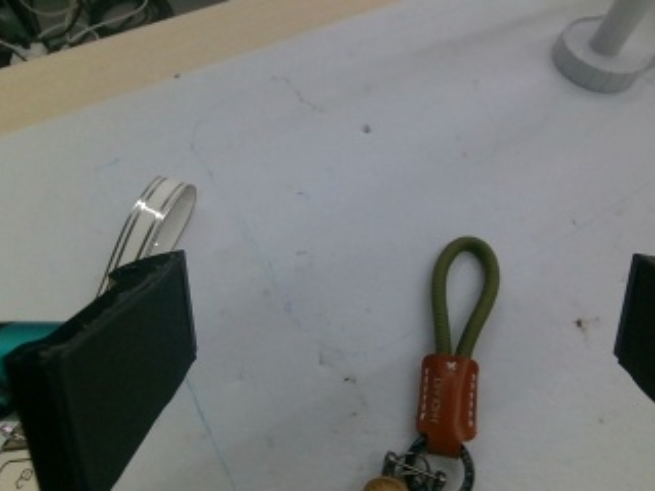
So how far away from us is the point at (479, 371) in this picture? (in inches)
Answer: Roughly 7.8 in.
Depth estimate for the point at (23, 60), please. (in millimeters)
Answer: About 1163 mm.
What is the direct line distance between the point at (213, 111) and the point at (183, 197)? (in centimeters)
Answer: approx 6.6 cm
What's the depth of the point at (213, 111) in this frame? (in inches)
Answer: The camera is 10.6 in from the point at (213, 111).
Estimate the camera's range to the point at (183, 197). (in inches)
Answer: Depth: 9.2 in.
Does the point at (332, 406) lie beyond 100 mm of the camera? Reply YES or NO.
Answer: YES
